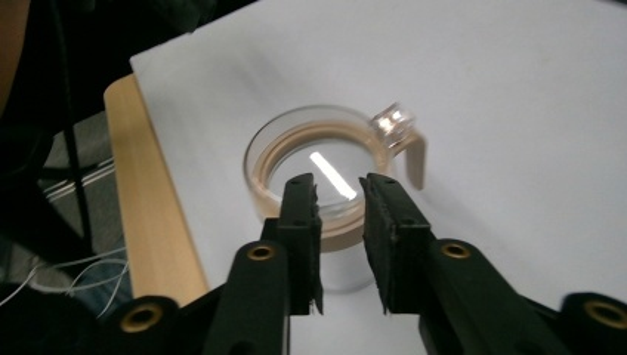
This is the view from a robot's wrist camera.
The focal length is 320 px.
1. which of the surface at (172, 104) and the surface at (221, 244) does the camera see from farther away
The surface at (172, 104).
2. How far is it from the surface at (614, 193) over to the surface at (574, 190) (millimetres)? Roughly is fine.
24 millimeters.
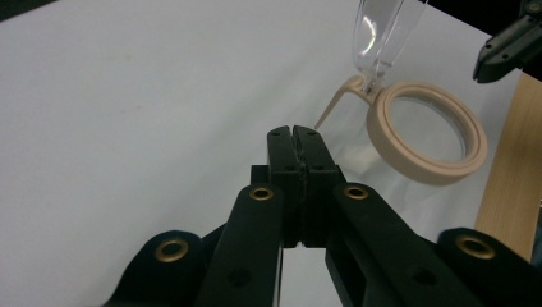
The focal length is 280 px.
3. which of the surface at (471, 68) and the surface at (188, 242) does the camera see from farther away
The surface at (471, 68).
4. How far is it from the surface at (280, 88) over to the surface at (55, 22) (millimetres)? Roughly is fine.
258 millimeters.
